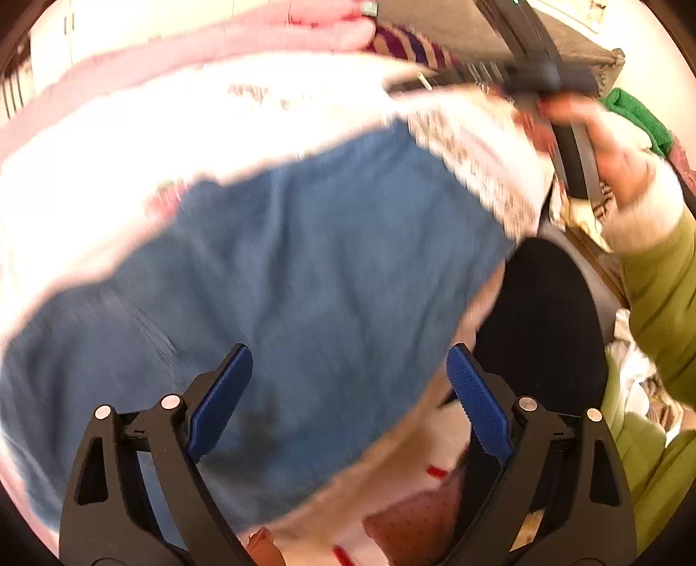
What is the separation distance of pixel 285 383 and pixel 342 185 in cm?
16.3

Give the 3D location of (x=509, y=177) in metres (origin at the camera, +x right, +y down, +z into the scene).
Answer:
(0.237, -0.147, 0.321)

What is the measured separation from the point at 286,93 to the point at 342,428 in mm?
471

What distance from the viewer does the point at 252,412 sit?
120mm

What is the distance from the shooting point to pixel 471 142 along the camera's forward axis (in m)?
0.348

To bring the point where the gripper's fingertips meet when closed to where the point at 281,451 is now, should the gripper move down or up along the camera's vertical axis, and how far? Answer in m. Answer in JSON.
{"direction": "down", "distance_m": 0.053}

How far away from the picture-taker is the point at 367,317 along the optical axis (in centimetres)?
16.2

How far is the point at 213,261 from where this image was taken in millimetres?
161

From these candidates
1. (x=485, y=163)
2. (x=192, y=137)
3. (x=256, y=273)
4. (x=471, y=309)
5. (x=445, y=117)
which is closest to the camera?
(x=256, y=273)

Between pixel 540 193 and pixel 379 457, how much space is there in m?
0.508

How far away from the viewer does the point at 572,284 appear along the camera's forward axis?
217 millimetres

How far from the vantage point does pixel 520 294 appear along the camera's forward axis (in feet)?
0.751

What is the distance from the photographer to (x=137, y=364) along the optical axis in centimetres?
11.4

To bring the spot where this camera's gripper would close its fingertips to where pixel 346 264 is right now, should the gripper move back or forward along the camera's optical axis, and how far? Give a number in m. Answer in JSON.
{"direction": "forward", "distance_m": 0.047}

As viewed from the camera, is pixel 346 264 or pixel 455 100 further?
pixel 455 100

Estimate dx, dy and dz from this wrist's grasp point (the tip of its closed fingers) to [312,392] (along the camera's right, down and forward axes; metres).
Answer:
(-0.018, 0.026, 0.001)

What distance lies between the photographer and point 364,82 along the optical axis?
444mm

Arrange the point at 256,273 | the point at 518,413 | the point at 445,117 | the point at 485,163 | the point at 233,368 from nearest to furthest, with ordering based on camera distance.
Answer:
the point at 518,413
the point at 233,368
the point at 256,273
the point at 485,163
the point at 445,117

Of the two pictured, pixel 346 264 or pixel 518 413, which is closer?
pixel 518 413

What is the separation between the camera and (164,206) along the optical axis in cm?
20.2

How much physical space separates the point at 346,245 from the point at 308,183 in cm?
6.9

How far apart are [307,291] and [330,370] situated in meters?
0.050

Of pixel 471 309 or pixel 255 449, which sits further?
pixel 471 309

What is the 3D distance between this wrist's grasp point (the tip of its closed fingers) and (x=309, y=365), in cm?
2.6

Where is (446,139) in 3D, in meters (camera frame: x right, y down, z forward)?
(0.121, -0.169, 0.281)

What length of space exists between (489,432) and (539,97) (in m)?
0.243

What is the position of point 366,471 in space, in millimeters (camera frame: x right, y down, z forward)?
(12, 129, 144)
